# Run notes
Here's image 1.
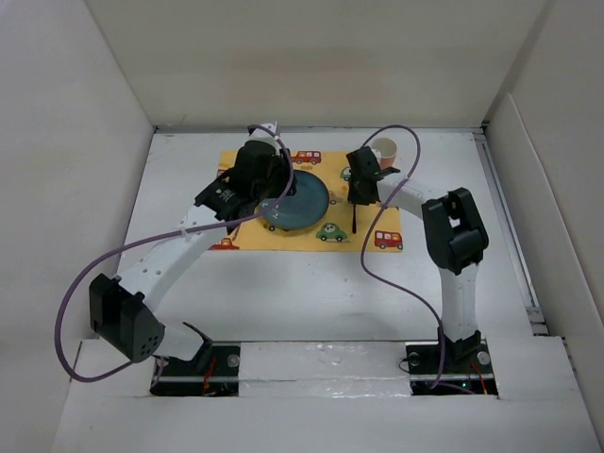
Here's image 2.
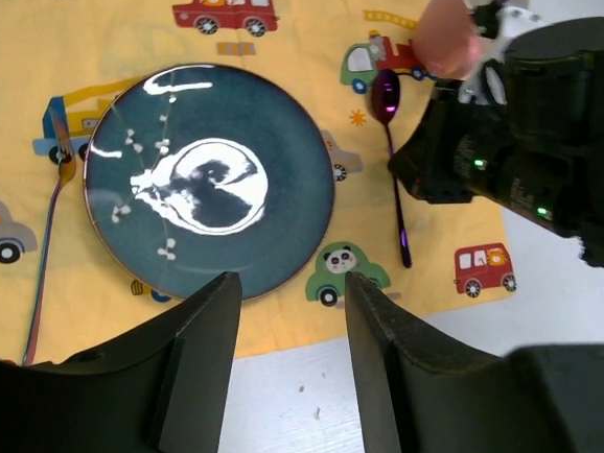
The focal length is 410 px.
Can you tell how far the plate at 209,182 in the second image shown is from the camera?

374 millimeters.

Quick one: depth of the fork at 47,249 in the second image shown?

333 millimeters.

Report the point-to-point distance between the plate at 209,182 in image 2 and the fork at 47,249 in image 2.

143 millimeters.

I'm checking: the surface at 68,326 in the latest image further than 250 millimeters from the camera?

Yes.

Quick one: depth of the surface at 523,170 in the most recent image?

259 millimeters.

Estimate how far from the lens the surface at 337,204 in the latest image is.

410 millimeters.

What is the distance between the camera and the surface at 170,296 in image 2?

328 millimeters.

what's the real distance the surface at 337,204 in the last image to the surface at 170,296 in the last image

180 millimeters.

